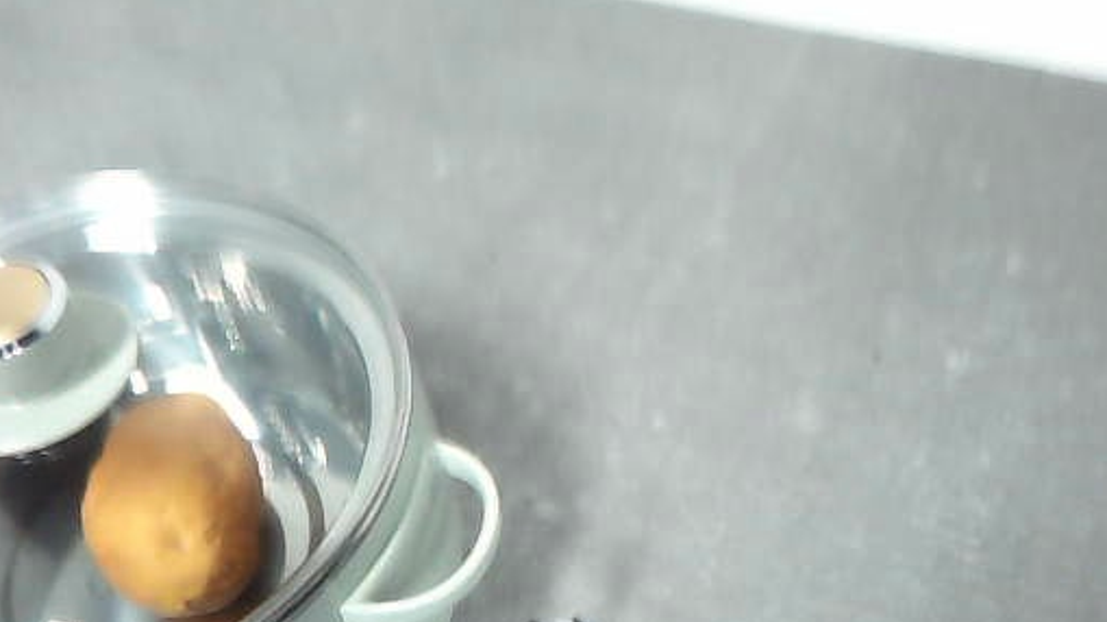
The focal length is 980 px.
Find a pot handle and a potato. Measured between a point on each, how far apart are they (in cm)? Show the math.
Pot handle: at (366, 618), depth: about 31.4 cm
Potato: at (172, 499), depth: about 36.5 cm
Difference in the image plane: about 8.9 cm
Depth difference = 36.5 - 31.4 = 5.1 cm
Straight-line distance = sqrt(difference in the image plane^2 + depth difference^2) = sqrt(8.9^2 + 5.1^2) = 10.3 cm
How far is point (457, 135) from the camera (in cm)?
65.1
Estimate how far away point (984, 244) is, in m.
0.560
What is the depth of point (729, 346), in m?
0.529
